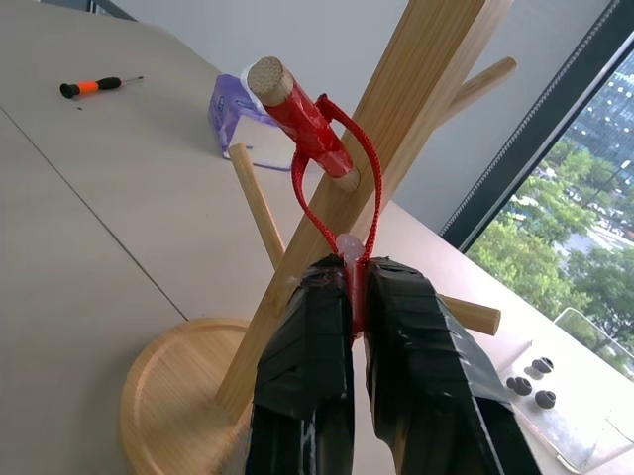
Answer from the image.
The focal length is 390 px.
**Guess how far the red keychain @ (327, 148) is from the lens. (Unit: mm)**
111

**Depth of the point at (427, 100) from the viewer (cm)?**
13.5

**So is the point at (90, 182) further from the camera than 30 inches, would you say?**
No.

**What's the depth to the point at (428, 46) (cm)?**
12.9

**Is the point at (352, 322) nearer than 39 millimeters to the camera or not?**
No.

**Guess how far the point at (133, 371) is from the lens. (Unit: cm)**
22.3

